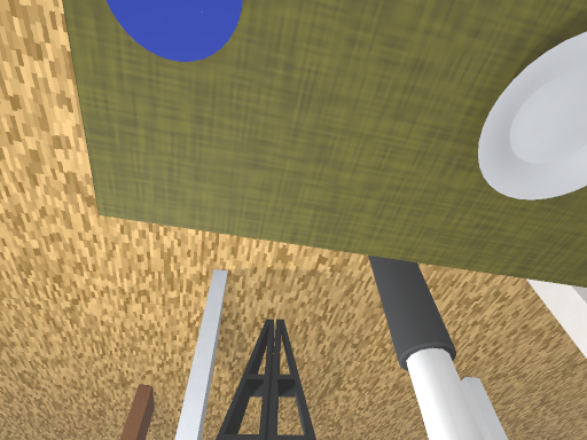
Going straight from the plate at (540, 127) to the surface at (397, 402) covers 241.8 cm.
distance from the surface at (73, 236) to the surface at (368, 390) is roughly 189.4 cm
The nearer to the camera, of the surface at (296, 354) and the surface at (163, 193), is the surface at (163, 193).
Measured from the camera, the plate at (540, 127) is 31.0 cm away.
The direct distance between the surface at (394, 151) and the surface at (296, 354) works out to 175.4 cm.
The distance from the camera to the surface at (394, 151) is 32.6 cm.
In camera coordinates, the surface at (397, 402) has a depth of 227.1 cm.
